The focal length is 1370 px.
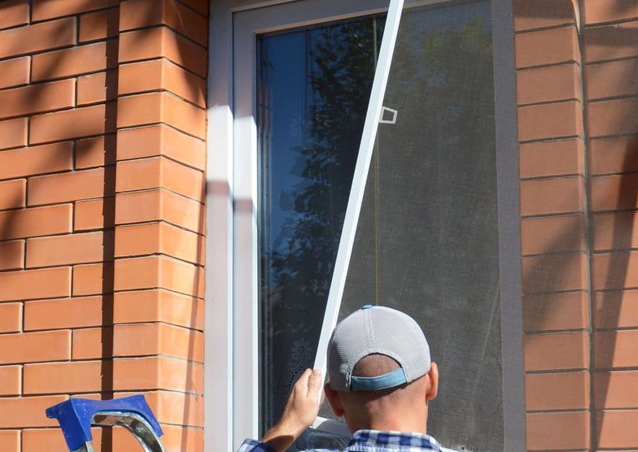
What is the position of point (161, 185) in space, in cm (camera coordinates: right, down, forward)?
(-39, -10, 335)

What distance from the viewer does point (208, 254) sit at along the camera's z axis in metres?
3.51

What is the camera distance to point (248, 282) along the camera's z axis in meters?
3.48

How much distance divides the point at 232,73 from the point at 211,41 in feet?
0.35

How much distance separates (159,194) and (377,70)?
3.14 feet

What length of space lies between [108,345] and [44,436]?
0.29 meters

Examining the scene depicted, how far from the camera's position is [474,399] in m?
2.43

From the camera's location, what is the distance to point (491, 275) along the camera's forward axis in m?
2.48

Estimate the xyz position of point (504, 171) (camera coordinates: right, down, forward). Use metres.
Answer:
(0.33, -0.10, 2.53)

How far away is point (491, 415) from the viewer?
2.43 metres

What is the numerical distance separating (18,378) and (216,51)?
1.00 m

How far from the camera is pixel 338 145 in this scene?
11.4 ft

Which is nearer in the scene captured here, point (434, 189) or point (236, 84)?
point (434, 189)

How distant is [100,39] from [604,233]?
5.28 feet

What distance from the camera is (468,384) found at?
2.43 m

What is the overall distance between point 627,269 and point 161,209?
1.29 metres

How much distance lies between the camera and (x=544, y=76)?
2563 millimetres

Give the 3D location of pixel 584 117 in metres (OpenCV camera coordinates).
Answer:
(0.47, -0.19, 2.52)

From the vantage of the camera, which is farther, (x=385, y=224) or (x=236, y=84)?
(x=236, y=84)

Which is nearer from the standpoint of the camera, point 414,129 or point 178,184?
point 414,129

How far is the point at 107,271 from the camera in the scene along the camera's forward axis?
3410 millimetres
